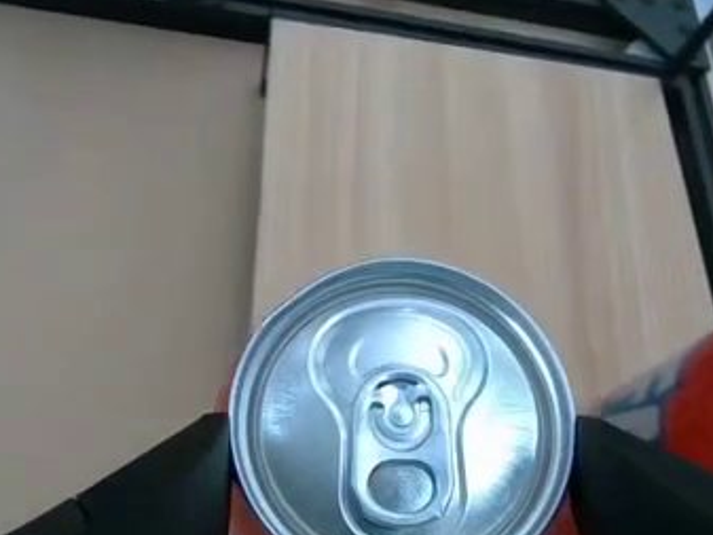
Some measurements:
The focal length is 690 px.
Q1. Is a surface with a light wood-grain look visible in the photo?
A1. Yes, it is.

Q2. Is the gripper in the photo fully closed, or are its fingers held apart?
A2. Held apart, around a can.

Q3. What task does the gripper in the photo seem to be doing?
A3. It seems to be grasping or moving a drink can.

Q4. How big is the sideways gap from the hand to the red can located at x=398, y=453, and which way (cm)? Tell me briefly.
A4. Best guess: 0.2 cm to the left.

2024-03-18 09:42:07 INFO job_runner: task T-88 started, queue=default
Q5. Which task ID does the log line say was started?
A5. The log line says task T-88 was started.

